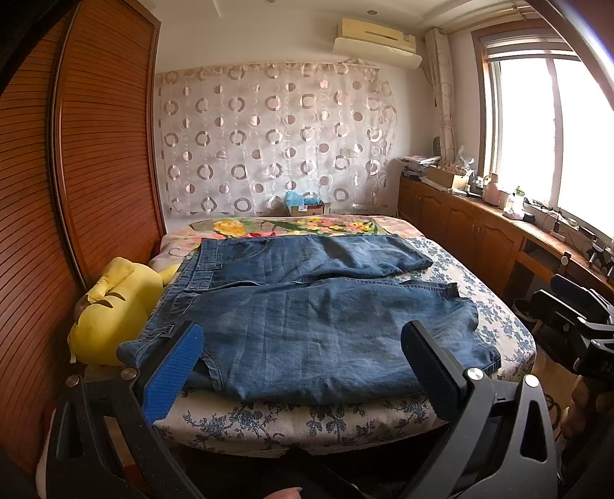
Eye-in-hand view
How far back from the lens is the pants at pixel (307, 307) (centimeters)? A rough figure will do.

33 cm.

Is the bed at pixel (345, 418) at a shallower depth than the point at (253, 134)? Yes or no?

Yes.

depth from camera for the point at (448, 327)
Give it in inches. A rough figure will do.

11 in.

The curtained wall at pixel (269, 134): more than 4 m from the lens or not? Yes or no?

No.

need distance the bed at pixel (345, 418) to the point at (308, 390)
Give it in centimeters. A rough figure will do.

5 cm.

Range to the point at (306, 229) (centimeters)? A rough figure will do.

135 cm.

